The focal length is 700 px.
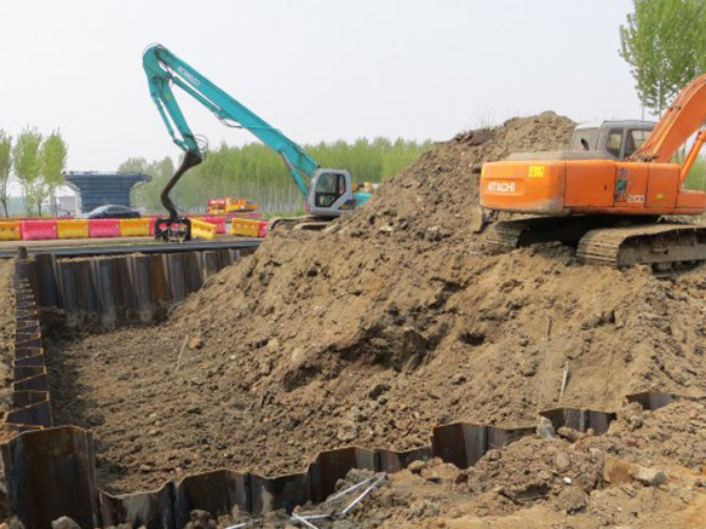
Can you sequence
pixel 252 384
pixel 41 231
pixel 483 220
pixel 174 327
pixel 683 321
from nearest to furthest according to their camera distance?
pixel 683 321 → pixel 252 384 → pixel 483 220 → pixel 174 327 → pixel 41 231

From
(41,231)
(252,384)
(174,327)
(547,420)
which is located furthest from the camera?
(41,231)

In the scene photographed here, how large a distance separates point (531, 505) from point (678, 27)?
65.6 feet

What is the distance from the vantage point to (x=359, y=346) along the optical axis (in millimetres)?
8112

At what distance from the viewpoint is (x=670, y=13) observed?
66.6ft

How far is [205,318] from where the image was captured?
39.0 ft

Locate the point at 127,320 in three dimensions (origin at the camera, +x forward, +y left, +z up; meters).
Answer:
(13.00, 4.15, -1.02)

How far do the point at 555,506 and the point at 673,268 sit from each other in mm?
5535

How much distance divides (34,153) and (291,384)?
45.7 metres

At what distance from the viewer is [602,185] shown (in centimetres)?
793

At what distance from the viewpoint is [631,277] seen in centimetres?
738

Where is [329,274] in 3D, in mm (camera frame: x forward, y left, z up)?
(10205, 333, -140)

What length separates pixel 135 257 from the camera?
43.5 feet

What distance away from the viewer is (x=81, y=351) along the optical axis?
1114cm

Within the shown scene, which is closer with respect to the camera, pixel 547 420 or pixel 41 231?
pixel 547 420

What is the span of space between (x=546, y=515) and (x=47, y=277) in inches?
432

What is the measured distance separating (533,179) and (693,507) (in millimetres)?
4542

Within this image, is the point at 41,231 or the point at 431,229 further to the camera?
the point at 41,231

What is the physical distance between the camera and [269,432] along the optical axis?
725cm

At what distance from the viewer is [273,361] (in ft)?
29.1

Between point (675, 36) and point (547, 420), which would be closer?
point (547, 420)

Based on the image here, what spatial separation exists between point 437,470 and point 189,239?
18.0 m

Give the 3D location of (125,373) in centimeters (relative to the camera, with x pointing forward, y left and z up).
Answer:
(961, 310, -148)
